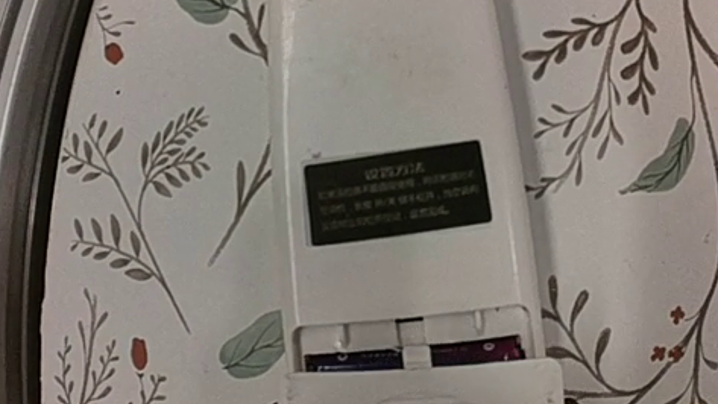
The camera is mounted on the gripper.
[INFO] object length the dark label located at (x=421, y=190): 3.7 cm
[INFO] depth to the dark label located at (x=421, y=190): 10.5 cm
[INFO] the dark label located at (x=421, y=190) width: 1.7 cm
